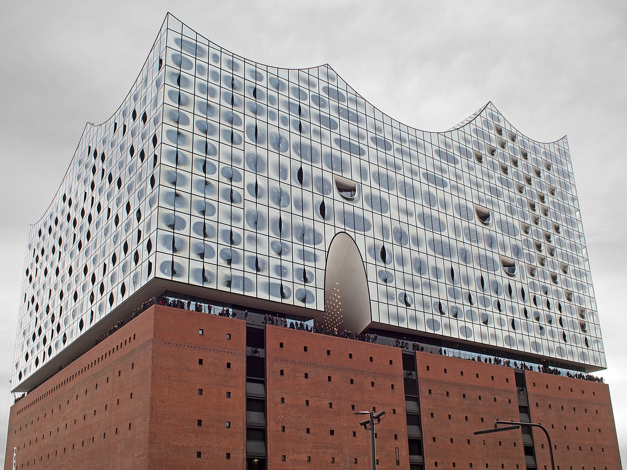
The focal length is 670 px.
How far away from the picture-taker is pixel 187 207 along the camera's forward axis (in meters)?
37.4

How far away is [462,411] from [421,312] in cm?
705

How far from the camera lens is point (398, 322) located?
44846mm

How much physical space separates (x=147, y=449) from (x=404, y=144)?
30.6 metres

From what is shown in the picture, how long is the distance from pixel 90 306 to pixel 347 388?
17471mm

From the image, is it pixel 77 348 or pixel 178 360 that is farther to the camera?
pixel 77 348

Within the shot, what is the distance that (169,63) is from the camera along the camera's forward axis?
40.1 meters

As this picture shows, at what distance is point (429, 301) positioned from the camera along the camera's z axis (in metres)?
47.4

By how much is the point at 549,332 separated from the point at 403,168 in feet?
60.9

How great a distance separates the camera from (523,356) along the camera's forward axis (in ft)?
175

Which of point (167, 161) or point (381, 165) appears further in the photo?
point (381, 165)

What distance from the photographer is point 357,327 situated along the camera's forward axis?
4475 centimetres

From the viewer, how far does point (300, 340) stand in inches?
1502

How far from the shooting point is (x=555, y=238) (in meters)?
60.2

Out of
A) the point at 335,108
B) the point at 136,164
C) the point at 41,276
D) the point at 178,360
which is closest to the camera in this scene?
the point at 178,360

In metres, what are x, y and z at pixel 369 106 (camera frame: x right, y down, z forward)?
(4.24, -9.65, 50.63)

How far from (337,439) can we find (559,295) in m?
29.3

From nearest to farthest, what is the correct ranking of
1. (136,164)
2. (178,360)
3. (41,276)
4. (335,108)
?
(178,360)
(136,164)
(335,108)
(41,276)

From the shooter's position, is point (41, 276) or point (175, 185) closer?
point (175, 185)

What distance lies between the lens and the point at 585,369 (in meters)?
58.7

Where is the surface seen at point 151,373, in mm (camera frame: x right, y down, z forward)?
(-7722, 6641, 32184)

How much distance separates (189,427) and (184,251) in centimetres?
937

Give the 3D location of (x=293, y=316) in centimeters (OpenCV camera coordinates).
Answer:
(-123, 505, 4150)
